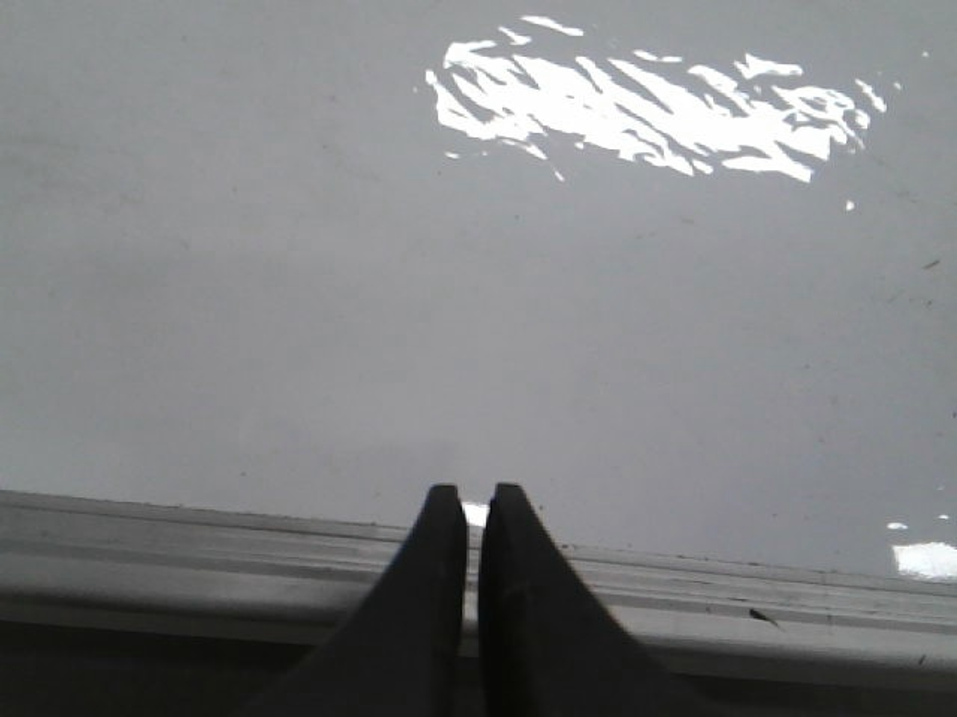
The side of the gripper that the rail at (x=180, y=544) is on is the left.
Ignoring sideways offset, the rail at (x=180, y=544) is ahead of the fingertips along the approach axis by 26mm.
